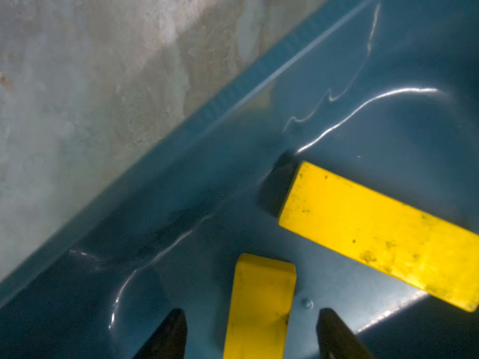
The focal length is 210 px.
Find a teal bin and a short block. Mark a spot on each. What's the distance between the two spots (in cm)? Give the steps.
Teal bin: pixel (429, 59), depth: about 8.1 cm
Short block: pixel (258, 317), depth: about 10.1 cm
Gap in the image plane: about 12.1 cm
Depth gap = 10.1 - 8.1 = 2.0 cm
Total distance = sqrt(gap in the image plane^2 + depth gap^2) = sqrt(12.1^2 + 2.0^2) = 12.3 cm
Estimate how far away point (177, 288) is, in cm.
12.2
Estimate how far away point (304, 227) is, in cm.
9.1
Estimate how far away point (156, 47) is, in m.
0.11
